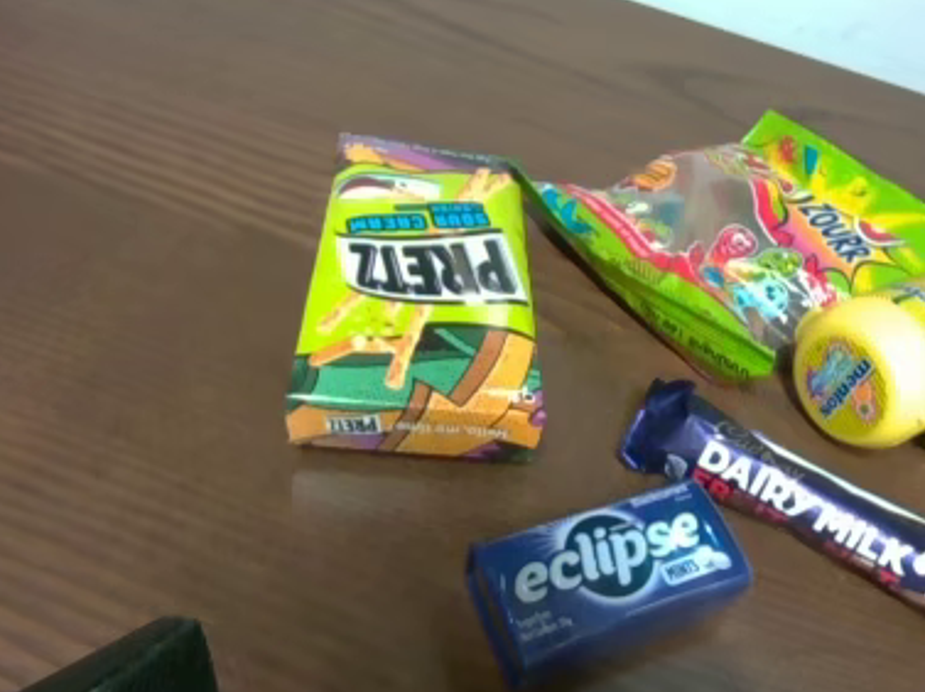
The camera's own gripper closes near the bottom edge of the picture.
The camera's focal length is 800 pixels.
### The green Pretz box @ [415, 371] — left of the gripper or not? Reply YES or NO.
YES.

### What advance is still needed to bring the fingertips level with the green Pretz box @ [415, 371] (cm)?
15.3 cm.

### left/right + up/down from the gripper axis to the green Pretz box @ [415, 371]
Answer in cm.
Left: 4.8 cm, down: 3.4 cm.

